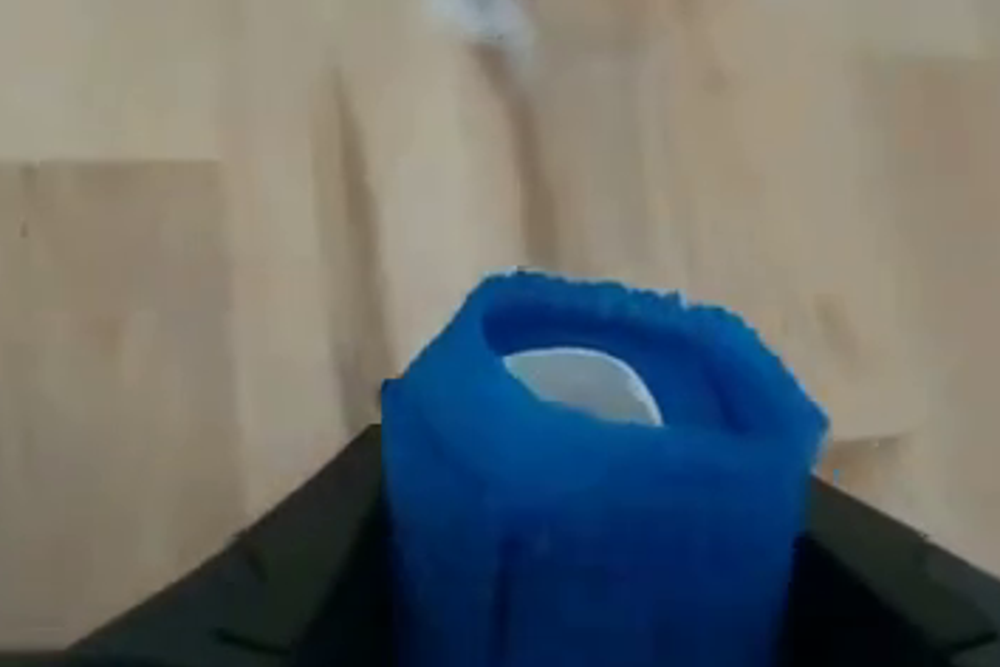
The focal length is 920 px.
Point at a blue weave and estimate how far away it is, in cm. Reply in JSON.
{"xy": [594, 532], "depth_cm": 7.2}
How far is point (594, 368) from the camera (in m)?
0.093
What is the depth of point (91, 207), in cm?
14.9
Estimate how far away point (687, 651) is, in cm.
7.5
